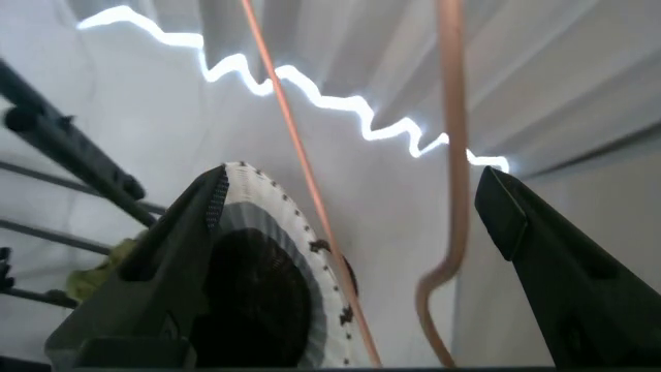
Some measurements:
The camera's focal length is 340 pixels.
[request] Guess how far point [640, 267] is from the lens.
[reply] I'd estimate 69.9 cm.
[request] Is point [311, 101] located more distant from the camera compared to point [260, 237]? (yes/no)
[reply] yes
[request] What's the as-the-crow-flies distance from point [335, 141] to point [590, 71]?
[reply] It comes to 71.7 cm.
